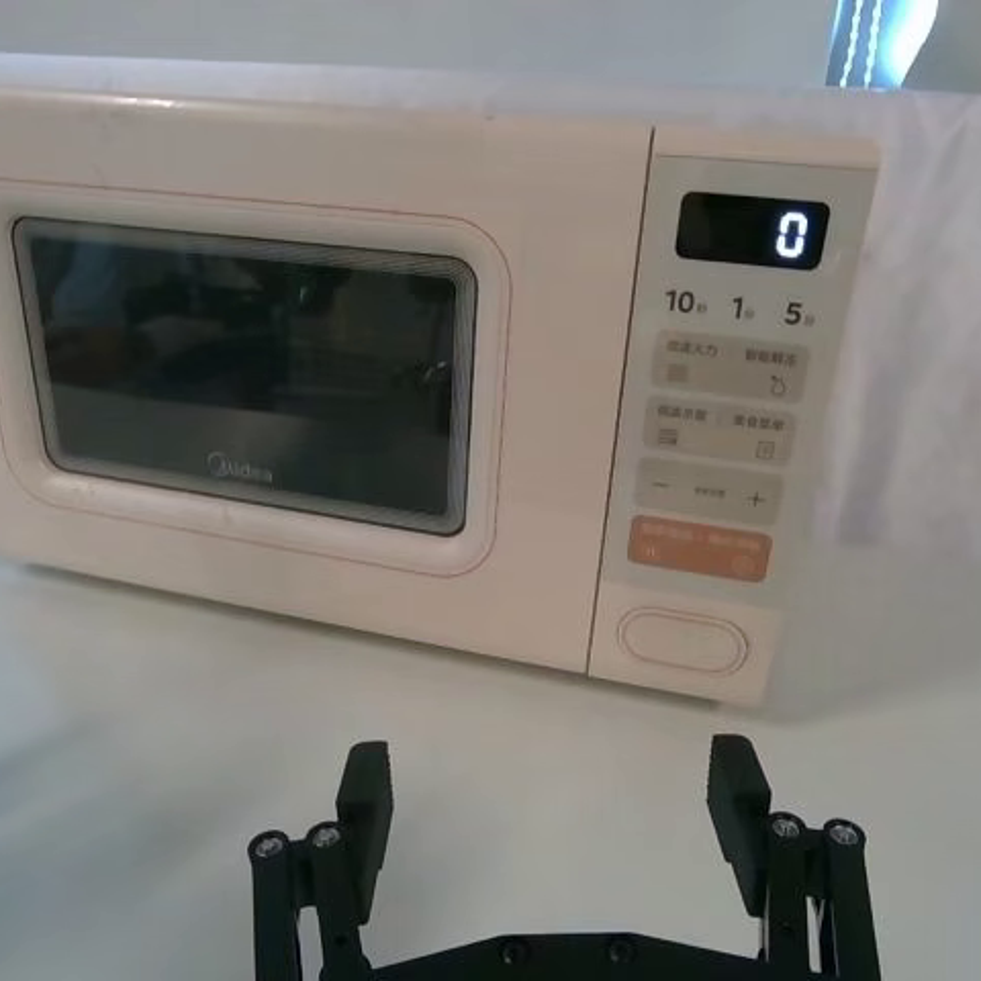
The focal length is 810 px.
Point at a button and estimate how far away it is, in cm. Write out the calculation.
Position in the image: (687, 640)
Opposite edges: (621, 632), (746, 650)
Size in the image = √((746 - 621)² + (650 - 632)²) = 126 px
Actual size ≈ 5.6 cm
Distance = focal length × actual size / size in the image = 810 × 5.6 / 126 = 36.0 cm
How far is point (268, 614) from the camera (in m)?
0.429
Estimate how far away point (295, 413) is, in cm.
37.4
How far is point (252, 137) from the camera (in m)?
0.323
